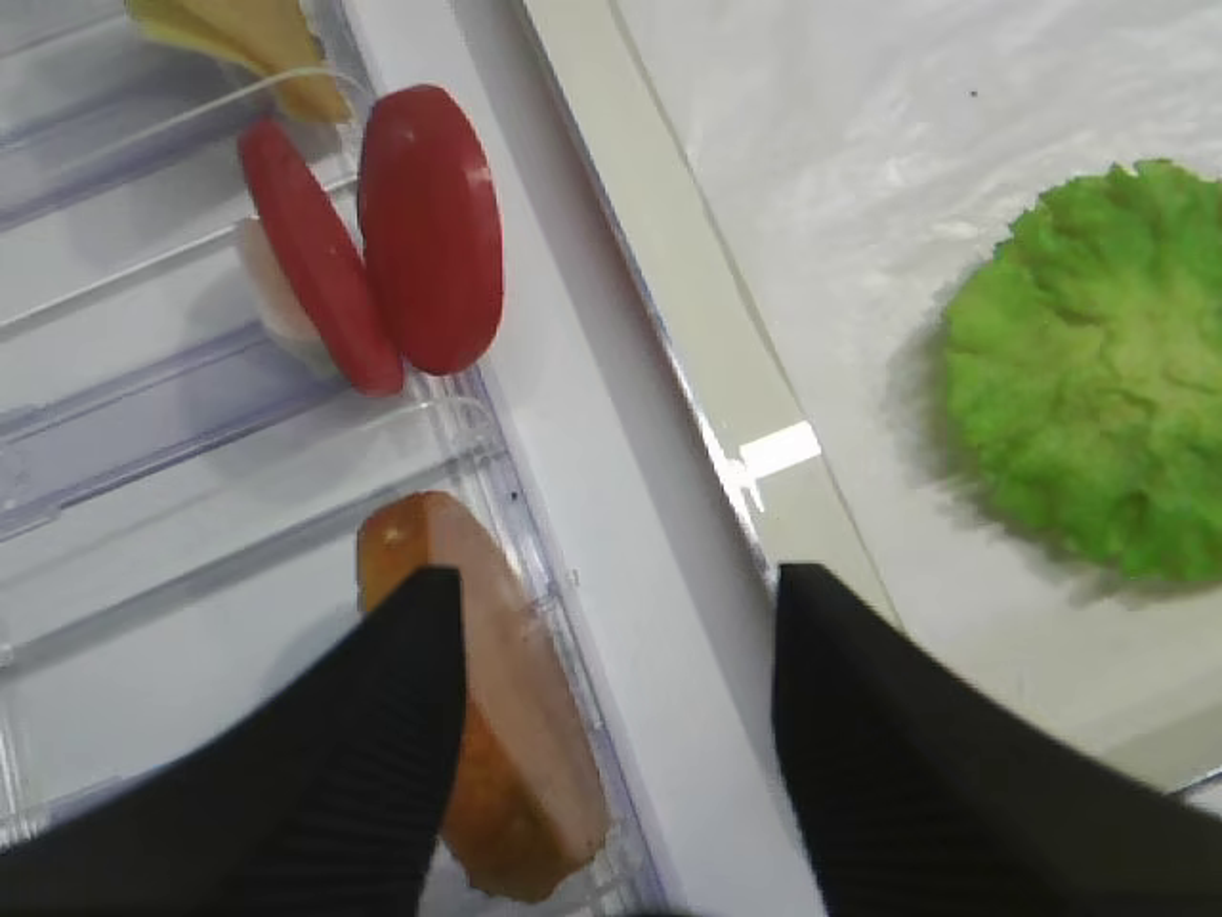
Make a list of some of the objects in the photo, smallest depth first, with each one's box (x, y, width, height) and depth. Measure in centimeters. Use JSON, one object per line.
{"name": "red toy tomato slice", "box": [239, 120, 166, 275], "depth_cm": 24.2}
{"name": "red toy tomato slice", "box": [359, 86, 145, 288], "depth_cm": 25.0}
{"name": "green toy lettuce", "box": [945, 160, 277, 423], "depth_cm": 26.6}
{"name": "clear plastic organizer", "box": [0, 2, 659, 913], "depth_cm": 30.4}
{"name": "white tray", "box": [527, 0, 695, 789], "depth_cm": 30.9}
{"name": "clear plastic organizer", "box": [0, 0, 372, 327], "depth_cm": 34.2}

